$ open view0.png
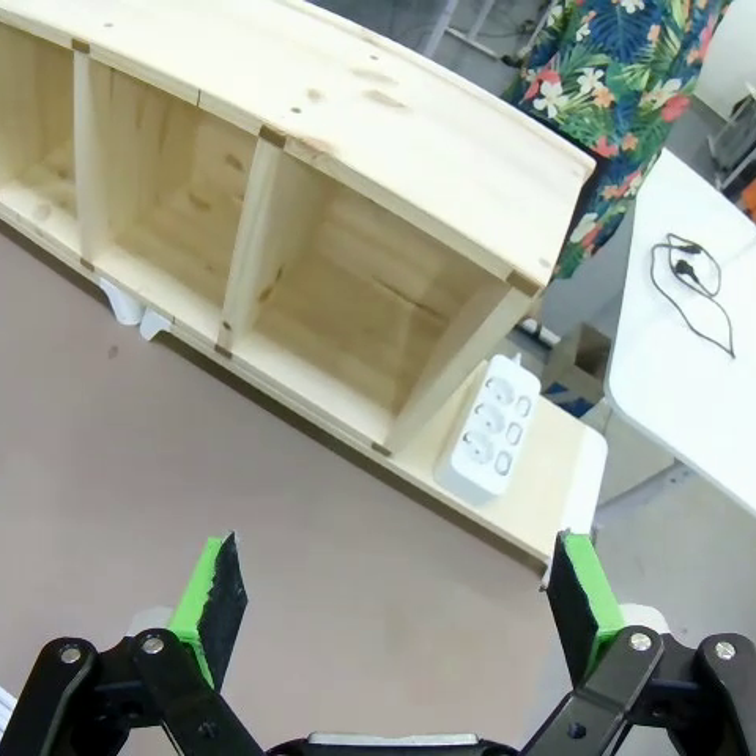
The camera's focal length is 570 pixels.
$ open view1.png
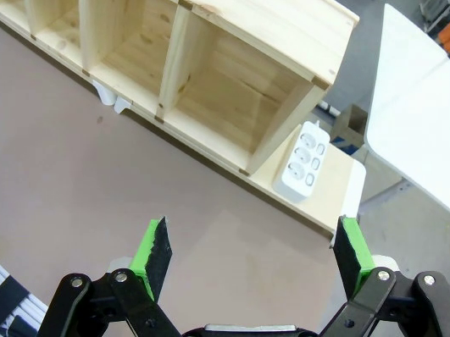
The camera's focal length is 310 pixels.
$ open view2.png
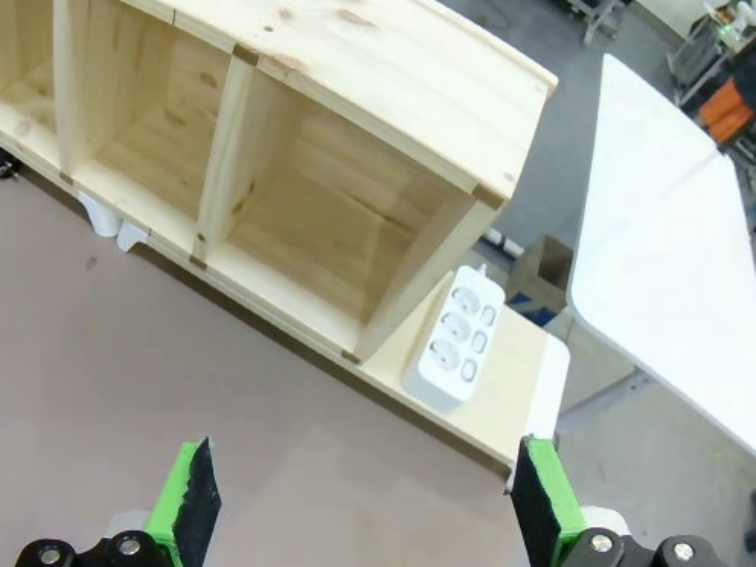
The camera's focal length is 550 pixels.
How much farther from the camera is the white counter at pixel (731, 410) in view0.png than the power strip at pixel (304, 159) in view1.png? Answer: 15.0 inches.
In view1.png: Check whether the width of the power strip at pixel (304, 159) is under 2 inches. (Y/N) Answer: N.
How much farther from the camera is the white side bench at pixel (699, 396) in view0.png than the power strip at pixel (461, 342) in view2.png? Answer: 14.4 inches.
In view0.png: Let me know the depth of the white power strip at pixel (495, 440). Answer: 23.5 inches.
